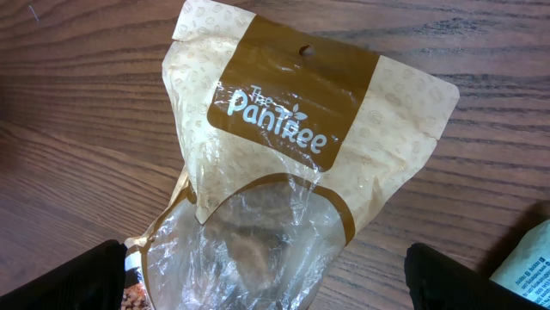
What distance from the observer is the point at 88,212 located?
24.4cm

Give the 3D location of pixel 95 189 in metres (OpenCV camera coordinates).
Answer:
(-0.150, 0.030, 0.234)

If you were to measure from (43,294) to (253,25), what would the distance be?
5.46 inches

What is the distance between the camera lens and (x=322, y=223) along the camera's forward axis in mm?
153

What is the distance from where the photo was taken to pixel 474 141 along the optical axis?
140 mm

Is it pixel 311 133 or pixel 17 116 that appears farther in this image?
pixel 17 116

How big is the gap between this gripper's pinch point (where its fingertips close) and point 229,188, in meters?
0.060

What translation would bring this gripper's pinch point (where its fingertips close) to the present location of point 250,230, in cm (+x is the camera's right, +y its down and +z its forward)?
(-1.2, 0.9, 6.4)

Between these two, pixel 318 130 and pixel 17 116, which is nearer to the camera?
pixel 318 130

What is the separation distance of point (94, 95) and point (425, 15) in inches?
8.94

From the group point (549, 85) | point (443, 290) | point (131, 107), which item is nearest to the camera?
point (443, 290)

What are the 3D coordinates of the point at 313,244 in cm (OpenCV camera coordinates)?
(2.3, 5.1, 15.6)

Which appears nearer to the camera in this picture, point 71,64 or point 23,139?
point 71,64

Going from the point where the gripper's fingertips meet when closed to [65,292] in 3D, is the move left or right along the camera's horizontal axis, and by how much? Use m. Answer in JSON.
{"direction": "left", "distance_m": 0.050}

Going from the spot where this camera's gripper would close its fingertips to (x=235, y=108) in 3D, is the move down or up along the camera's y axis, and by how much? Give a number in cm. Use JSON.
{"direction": "up", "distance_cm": 5.7}

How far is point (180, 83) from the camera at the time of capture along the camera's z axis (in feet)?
0.491

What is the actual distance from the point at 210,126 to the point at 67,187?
0.187 metres

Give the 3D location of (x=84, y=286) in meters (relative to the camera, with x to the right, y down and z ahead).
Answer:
(-0.050, 0.036, 0.074)

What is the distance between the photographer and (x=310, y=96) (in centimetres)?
13.7

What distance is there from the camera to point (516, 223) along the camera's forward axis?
142 mm

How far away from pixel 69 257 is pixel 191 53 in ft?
0.808

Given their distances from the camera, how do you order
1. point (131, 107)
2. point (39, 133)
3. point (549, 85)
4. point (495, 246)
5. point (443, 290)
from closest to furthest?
point (443, 290)
point (549, 85)
point (495, 246)
point (131, 107)
point (39, 133)

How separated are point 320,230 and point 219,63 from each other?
104 mm

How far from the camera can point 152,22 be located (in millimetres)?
183

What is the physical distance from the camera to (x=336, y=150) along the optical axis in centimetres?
14.0

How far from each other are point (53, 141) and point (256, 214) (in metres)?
0.203

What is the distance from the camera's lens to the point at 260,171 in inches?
5.79
